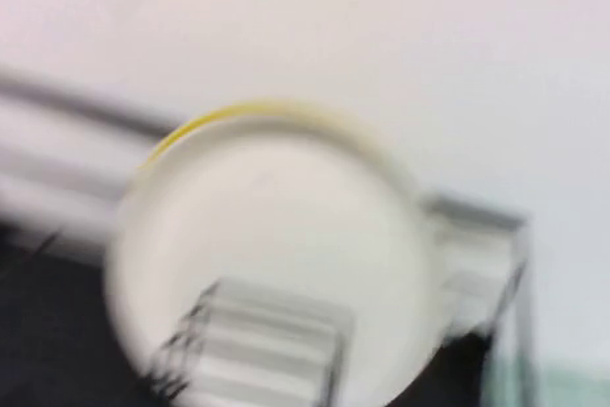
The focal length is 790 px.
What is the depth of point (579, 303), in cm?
62.6
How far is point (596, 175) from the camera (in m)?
0.566
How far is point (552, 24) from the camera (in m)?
0.507
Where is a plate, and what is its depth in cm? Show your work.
Location: (270, 196)
Edge pixels: (122, 208), (444, 305)
Apparent size = √((444 − 122)² + (305 − 208)²) = 336 px
Physical size ≈ 18.6 cm
Depth = focal length × physical size / apparent size = 790 × 18.6 / 336 = 43.7 cm
